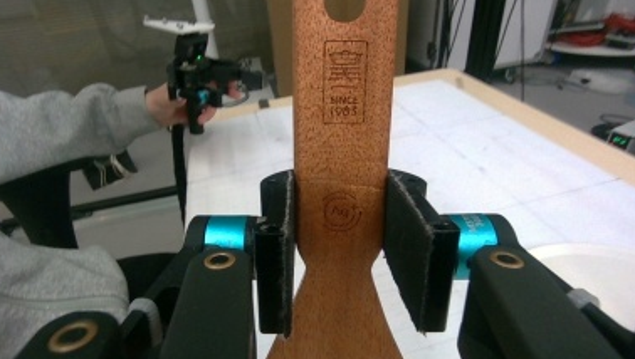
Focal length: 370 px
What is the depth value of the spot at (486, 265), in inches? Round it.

Around 3 in

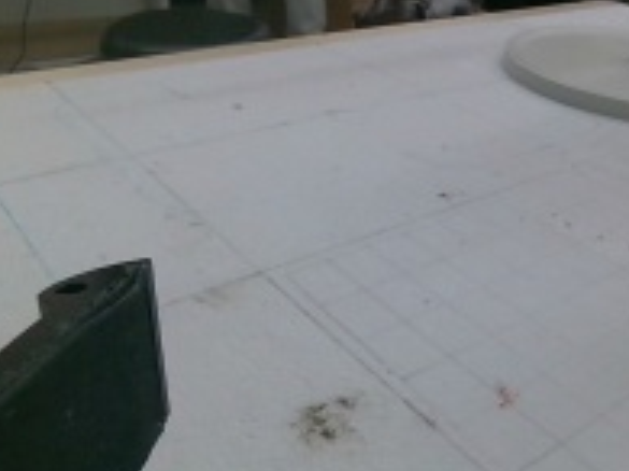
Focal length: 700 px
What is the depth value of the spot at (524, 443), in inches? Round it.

Around 8 in

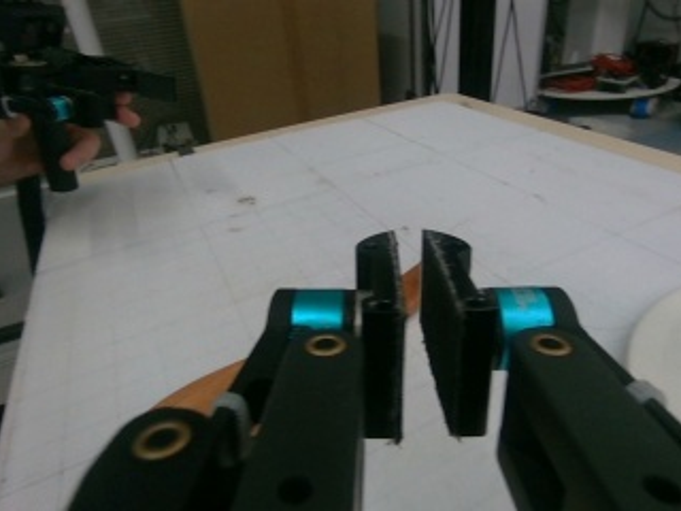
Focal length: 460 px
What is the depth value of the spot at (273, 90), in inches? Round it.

Around 75 in

